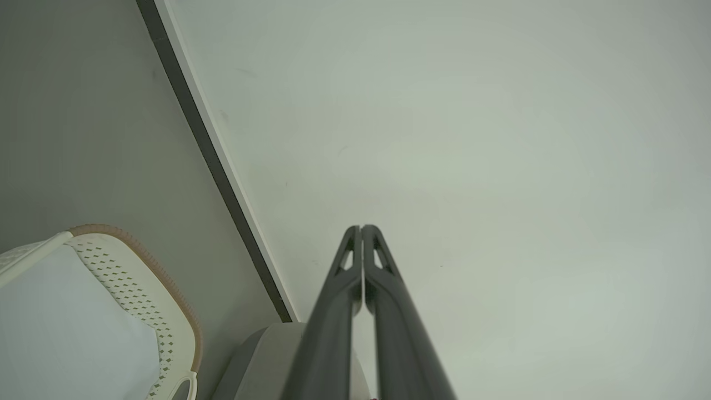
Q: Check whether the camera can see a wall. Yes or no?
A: Yes
